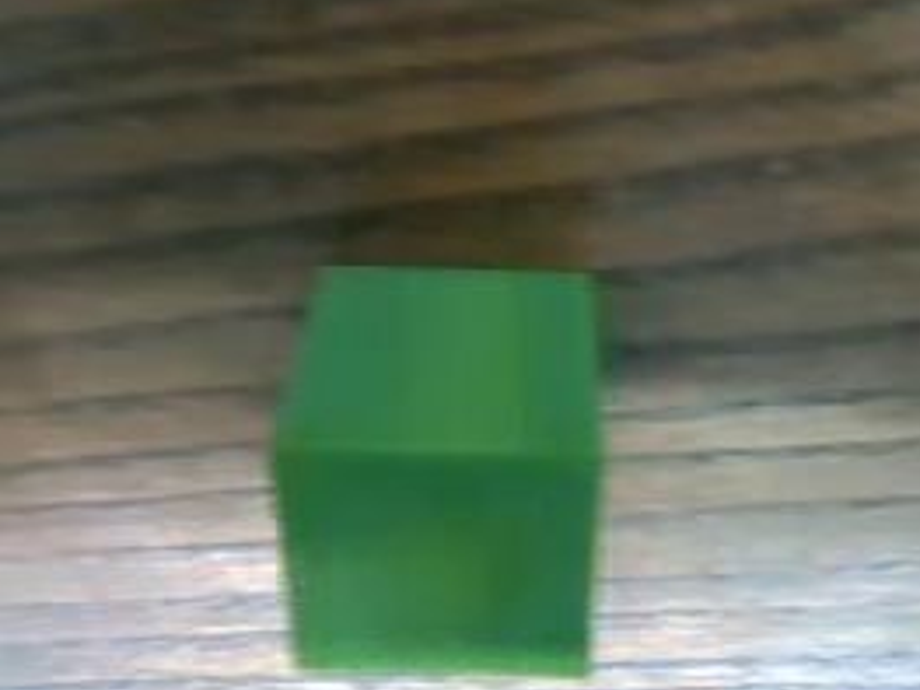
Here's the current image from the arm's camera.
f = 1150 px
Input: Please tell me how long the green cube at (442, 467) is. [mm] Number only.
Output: 36
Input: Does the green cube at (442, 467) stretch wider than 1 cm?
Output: Yes
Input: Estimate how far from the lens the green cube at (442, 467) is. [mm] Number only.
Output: 88
